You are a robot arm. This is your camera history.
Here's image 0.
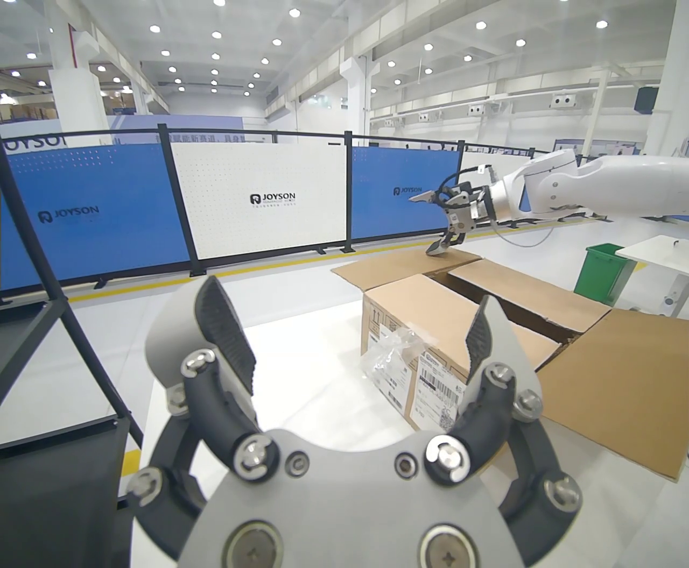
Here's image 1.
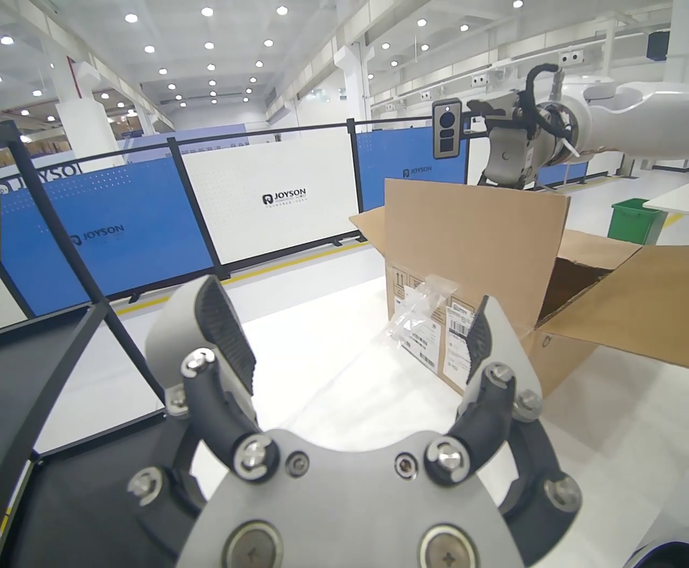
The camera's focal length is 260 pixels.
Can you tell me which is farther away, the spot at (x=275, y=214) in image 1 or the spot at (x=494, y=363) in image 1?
The spot at (x=275, y=214) in image 1
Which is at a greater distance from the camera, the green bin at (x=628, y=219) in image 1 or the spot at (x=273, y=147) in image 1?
The spot at (x=273, y=147) in image 1
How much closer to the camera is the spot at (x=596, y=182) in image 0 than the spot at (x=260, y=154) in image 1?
1.88 m
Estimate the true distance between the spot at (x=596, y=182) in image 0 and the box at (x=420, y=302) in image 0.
Approx. 0.28 m
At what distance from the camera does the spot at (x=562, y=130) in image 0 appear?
Approx. 4.72 m
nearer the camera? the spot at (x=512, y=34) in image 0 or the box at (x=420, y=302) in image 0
The box at (x=420, y=302) in image 0
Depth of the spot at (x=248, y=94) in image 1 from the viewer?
Approx. 6.96 m
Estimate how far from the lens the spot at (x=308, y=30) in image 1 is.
Approx. 4.95 m
